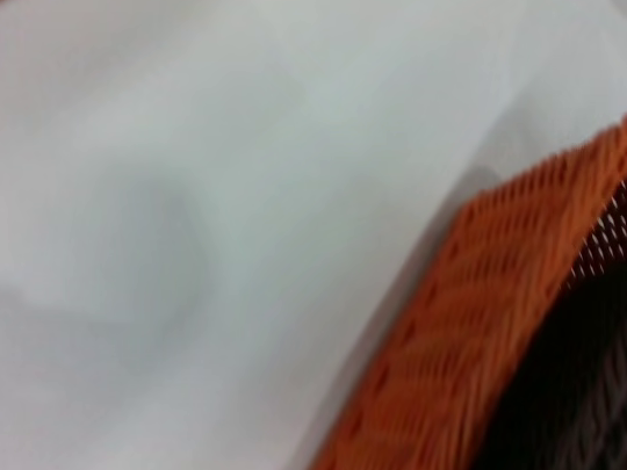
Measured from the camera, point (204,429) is 27.5 centimetres away.
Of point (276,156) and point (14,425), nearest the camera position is point (14,425).
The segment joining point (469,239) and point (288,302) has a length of 9.3 centimetres.
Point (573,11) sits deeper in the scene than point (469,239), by 13.4 centimetres.
